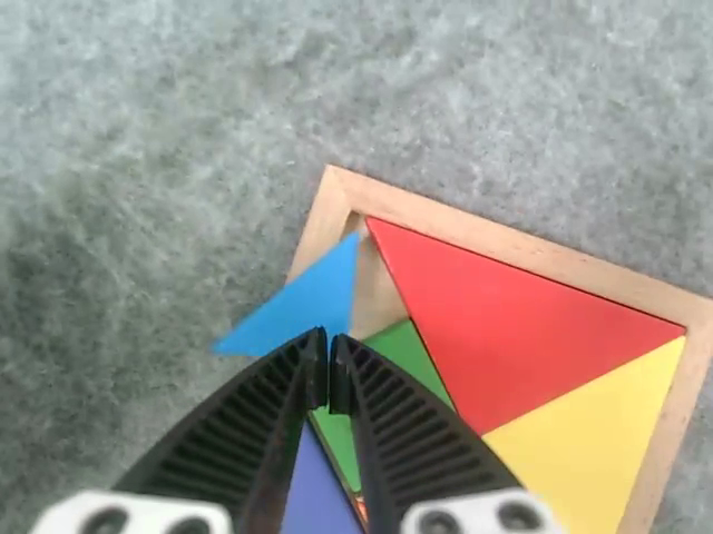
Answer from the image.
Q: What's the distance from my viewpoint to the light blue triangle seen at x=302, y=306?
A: Approx. 14.3 centimeters.
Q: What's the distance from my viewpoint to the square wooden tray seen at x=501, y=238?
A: Approx. 14.0 centimeters.
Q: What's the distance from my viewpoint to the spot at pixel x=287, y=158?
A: Approx. 14.2 centimeters.
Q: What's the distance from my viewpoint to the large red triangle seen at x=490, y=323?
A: Approx. 14.1 centimeters.
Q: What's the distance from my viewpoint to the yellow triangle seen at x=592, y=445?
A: Approx. 14.2 centimeters.
